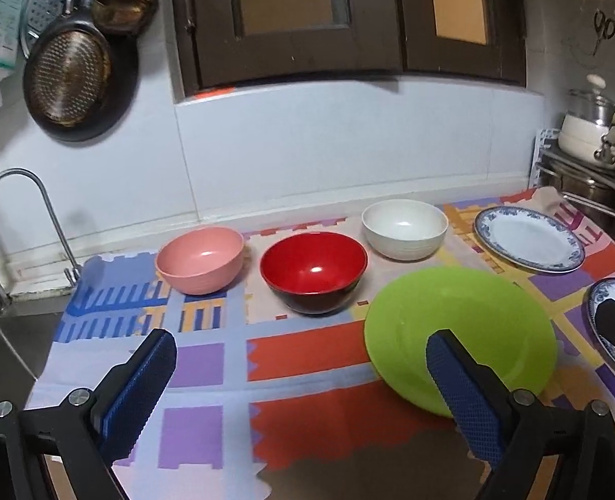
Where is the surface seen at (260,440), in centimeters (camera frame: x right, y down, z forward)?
(-3.9, 16.3, 23.1)

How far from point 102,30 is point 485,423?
525mm

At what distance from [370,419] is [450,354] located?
0.613 feet

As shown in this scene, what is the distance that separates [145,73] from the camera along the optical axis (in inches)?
14.76

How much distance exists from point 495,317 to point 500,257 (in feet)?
0.490

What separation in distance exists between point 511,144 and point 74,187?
87.4cm

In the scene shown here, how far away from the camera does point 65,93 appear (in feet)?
1.043

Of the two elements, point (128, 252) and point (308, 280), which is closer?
point (308, 280)

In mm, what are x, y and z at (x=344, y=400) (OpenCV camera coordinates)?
(34, 138, 261)

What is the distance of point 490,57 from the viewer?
504mm

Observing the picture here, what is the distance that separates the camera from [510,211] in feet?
1.694

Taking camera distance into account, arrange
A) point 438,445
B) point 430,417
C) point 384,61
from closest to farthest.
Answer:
point 438,445 < point 430,417 < point 384,61

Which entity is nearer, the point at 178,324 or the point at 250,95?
the point at 178,324

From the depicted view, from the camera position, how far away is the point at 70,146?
39.8cm

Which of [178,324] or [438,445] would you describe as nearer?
[438,445]

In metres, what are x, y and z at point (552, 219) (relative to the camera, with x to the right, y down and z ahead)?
(0.480, -0.056, 0.472)

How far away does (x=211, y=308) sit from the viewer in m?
0.386

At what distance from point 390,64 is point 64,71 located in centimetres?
49.7

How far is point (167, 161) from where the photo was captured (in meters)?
0.456

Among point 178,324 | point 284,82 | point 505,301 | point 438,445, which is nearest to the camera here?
point 438,445

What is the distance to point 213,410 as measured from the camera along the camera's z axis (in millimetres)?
258

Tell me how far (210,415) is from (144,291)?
0.248 meters

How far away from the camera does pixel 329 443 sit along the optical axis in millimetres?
225
